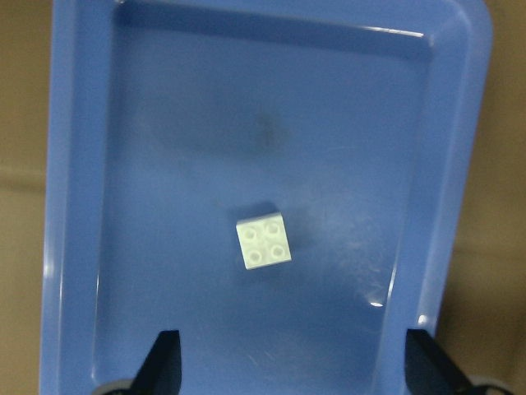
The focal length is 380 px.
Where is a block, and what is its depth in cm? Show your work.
Position in the image: (261, 234)
Opposite edges: (258, 217), (268, 264)
Size in the image = sqrt((268 - 258)^2 + (264 - 217)^2) = 48 px
True size ≈ 3.2 cm
Depth = focal length * true size / size in the image = 380 * 3.2 / 48 = 25.3 cm
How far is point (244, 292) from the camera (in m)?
0.282
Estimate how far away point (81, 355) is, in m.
0.277
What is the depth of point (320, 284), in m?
0.282
